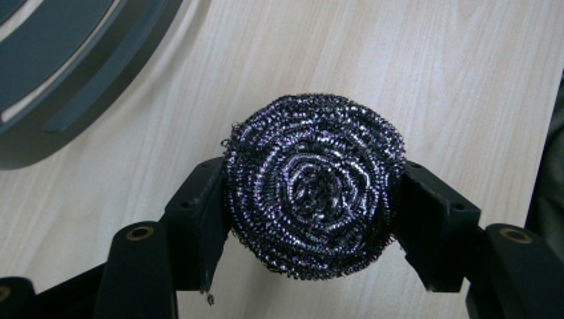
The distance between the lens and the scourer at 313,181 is 8 cm.
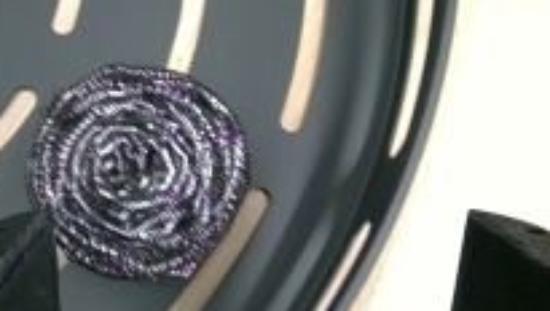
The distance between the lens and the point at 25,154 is 18 cm.
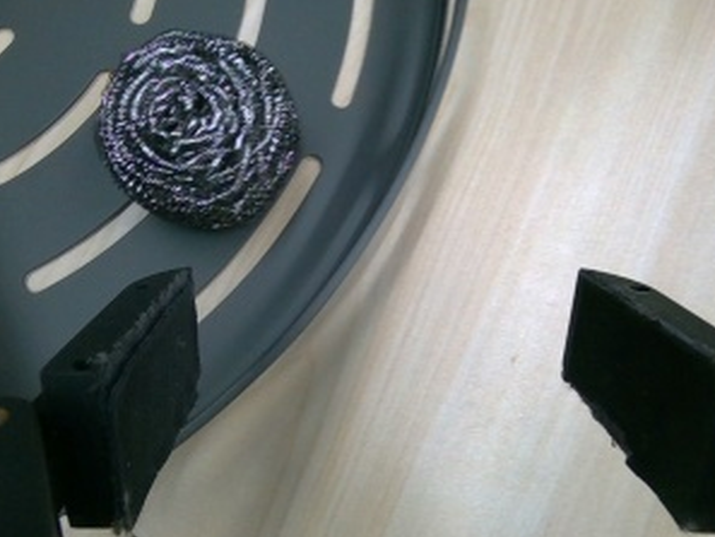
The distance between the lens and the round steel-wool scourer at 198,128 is 14 cm.
